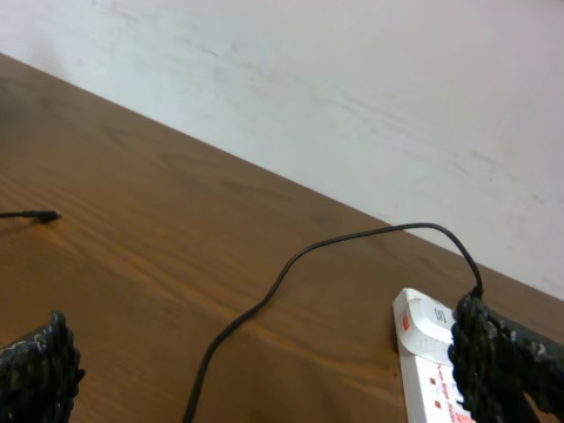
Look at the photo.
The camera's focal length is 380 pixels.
From where the picture was taken, the spot at pixel 64,66 is about 61.5 cm away.
In this image, the depth of the spot at pixel 210,296 is roughly 34.2 cm.
Relative to the camera, the spot at pixel 240,173 sits at a depth of 58.2 cm.
